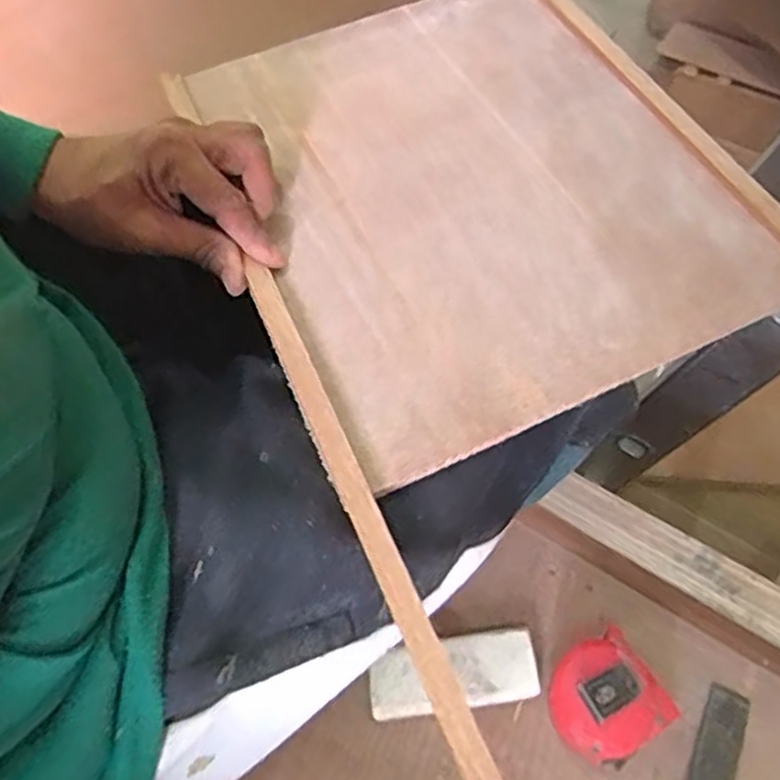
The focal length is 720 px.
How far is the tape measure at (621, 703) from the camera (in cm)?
43.2
